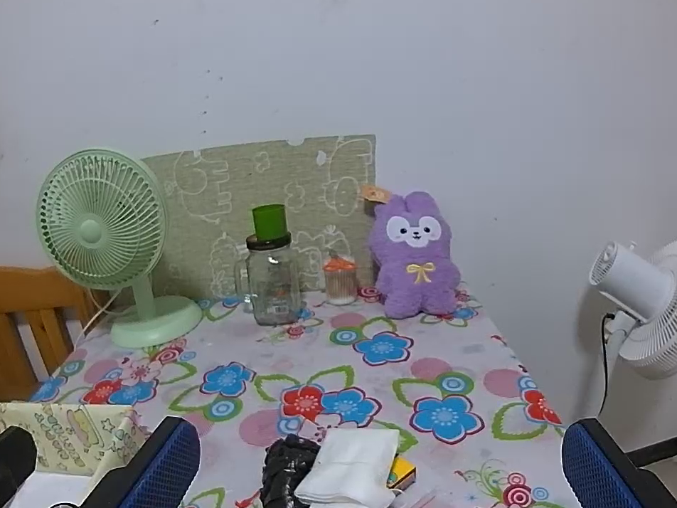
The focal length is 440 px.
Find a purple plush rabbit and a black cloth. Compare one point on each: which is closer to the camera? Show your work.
Purple plush rabbit: pixel (417, 258), depth ≈ 69.6 cm
Black cloth: pixel (288, 475), depth ≈ 35.4 cm
Comparison: 35.4 < 69.6
Answer: black cloth
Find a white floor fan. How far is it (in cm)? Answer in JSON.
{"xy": [665, 308], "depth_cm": 68.8}
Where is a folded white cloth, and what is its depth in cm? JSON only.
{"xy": [352, 472], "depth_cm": 33.0}
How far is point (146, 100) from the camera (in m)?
0.654
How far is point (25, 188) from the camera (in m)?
0.667
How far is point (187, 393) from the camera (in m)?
0.522
